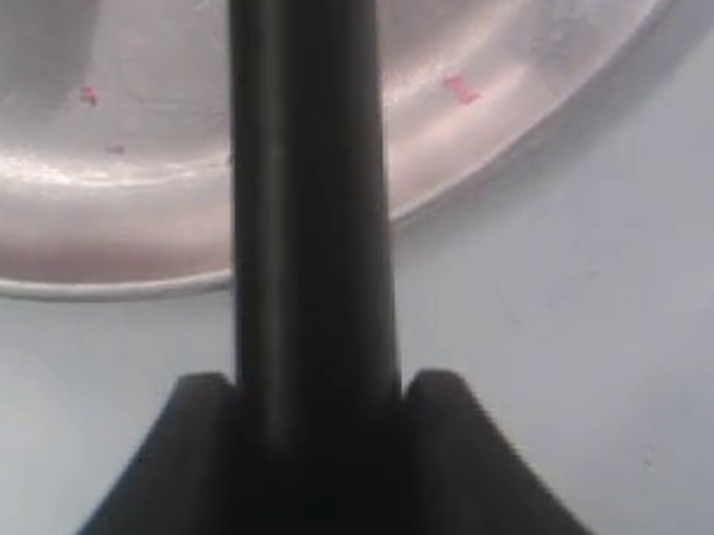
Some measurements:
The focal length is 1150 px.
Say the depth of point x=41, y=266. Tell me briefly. Close to 8.4 in.
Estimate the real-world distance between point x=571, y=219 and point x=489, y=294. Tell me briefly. Estimated: 0.8 in.
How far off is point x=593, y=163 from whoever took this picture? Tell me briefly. About 8.7 in.
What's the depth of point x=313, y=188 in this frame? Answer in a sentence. It's roughly 4.4 in from the lens.
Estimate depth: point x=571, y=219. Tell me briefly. Looks like 8.7 in.
